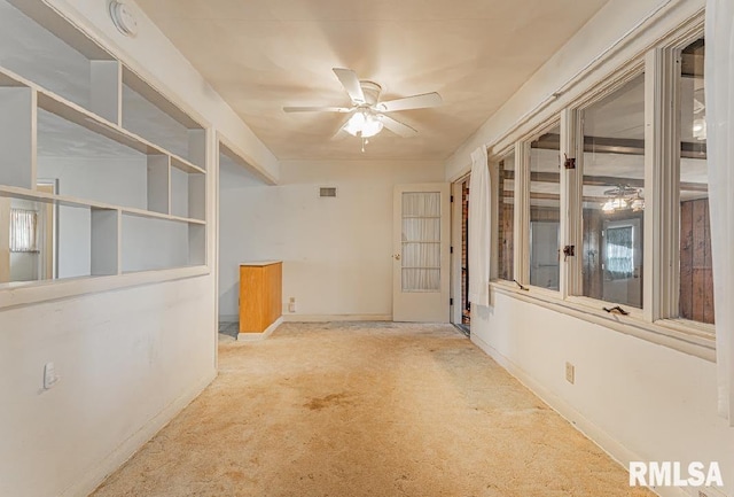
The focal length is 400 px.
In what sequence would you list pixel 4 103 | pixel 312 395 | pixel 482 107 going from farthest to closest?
1. pixel 482 107
2. pixel 312 395
3. pixel 4 103

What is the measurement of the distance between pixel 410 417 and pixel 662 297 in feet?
5.07

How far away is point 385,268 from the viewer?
5949 millimetres

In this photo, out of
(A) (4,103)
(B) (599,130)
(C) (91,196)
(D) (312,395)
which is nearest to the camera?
(A) (4,103)

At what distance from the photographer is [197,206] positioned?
10.3ft

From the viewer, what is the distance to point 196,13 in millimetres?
2191

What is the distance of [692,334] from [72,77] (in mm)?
3969

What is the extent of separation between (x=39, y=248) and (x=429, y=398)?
18.0ft

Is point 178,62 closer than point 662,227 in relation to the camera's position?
No

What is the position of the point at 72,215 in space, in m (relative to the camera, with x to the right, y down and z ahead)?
(-4.03, -0.46, 5.49)

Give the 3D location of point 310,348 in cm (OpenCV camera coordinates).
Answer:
(-61, 108, 432)

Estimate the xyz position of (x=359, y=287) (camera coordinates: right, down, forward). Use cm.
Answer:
(-11, 58, 593)

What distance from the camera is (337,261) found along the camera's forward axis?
19.4 ft

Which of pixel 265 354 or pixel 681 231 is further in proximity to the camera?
pixel 265 354

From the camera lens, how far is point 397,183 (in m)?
5.93

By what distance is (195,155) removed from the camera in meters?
3.13

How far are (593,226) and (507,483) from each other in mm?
1580

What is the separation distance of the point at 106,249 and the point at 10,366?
0.77m

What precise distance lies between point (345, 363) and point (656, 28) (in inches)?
126

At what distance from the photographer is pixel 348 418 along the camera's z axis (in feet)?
8.32

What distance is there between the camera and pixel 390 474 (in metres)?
1.91

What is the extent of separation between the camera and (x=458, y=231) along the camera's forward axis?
5.71m

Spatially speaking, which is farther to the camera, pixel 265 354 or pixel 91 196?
pixel 91 196
